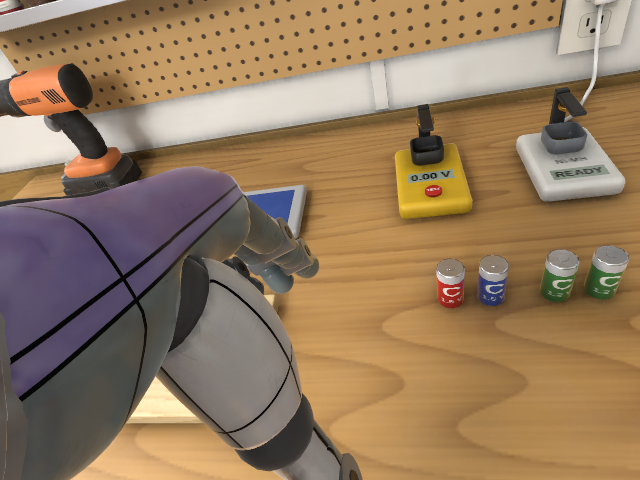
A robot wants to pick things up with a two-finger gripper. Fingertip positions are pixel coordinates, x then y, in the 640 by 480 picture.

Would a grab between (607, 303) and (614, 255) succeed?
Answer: Yes

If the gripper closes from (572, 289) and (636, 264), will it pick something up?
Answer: No

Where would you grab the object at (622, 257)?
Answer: [[574, 268], [634, 286]]

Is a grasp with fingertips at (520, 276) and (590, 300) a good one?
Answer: Yes

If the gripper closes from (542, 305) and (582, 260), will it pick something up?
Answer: No

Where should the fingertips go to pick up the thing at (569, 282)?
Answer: [[532, 254], [574, 310]]

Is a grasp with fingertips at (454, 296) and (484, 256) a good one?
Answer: No

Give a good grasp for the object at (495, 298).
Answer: [[472, 288], [511, 279]]

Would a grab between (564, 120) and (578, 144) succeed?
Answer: No

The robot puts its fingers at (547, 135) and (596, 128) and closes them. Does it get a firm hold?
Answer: Yes

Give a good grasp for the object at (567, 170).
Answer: [[540, 131], [593, 123]]

